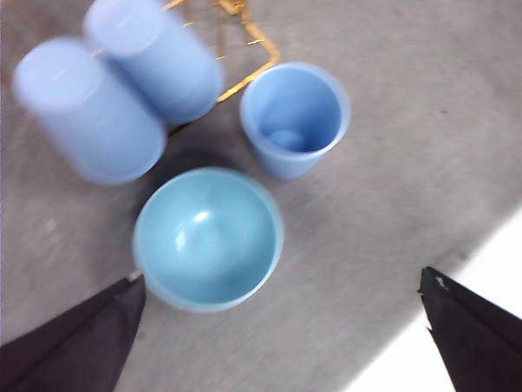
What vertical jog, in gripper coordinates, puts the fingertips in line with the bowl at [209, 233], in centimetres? The gripper should go 10.3 cm down.
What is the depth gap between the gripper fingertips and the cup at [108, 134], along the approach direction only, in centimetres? Looks like 18.1 cm.
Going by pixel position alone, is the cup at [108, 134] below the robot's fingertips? No.
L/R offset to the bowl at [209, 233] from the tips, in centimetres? Close to 7.3 cm left.
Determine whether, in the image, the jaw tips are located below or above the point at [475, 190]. The jaw tips appear below the point at [475, 190] in the image.
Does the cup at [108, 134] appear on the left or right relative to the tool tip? It's left for the cup at [108, 134].
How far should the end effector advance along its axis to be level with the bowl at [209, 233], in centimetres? 23.3 cm along the approach axis.
